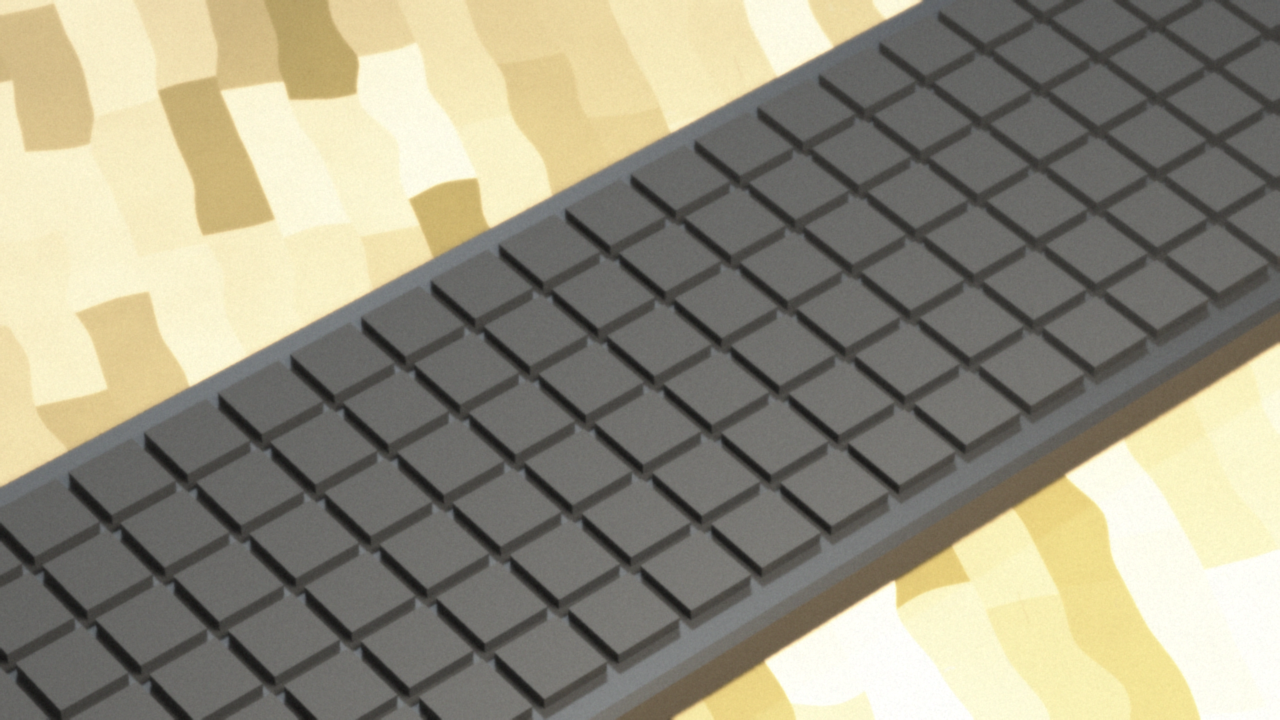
How much distance separates the camera from the keyboard at <681, 389>? (Unit: centimeters) Number only.
85.7

What depth does the camera see point <690, 72> at? (Unit: centimeters) Number only.
96.0

quick q: point <983, 490> under 40cm from the cam? Reply YES or NO.
NO

